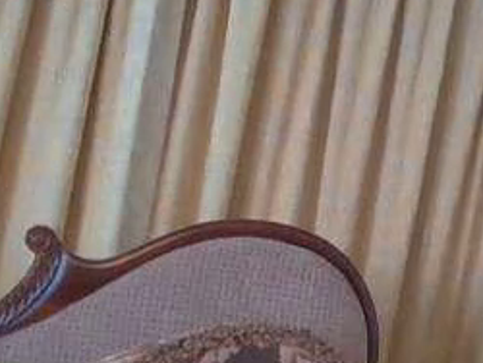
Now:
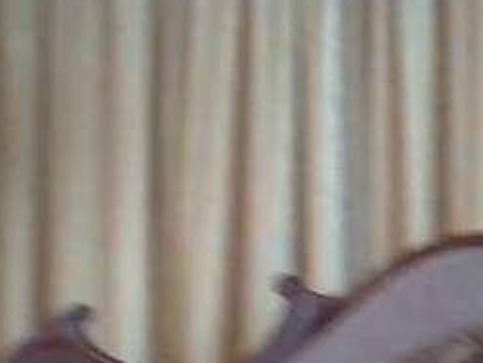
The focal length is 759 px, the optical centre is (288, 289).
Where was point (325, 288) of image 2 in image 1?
[88, 252]
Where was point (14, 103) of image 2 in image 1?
out of view
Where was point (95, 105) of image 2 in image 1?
out of view
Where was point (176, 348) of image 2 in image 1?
out of view
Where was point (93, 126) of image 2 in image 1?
out of view
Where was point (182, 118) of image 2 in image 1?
out of view
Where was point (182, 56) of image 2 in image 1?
out of view
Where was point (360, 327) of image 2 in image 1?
[116, 303]
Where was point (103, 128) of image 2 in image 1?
out of view
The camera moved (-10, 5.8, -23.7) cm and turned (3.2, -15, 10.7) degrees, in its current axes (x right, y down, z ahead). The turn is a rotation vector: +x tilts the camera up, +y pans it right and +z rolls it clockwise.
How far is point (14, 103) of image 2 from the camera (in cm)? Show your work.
Same point in image 1: out of view, so can't triangulate
Depth ≈ 256.1 cm
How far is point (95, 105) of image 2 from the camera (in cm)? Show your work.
Same point in image 1: out of view, so can't triangulate
Depth ≈ 255.4 cm
